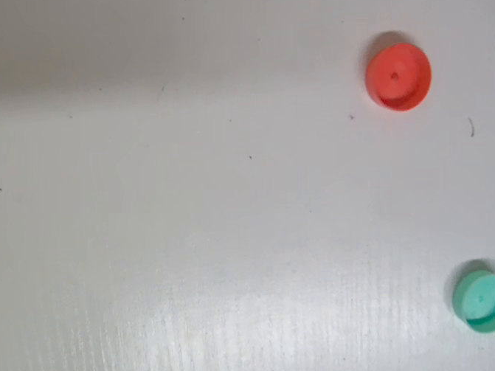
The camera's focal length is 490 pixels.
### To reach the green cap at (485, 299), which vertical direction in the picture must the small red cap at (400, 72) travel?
Down

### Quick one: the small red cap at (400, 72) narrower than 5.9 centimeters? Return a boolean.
True

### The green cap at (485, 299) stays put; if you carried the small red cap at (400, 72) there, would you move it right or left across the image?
Right

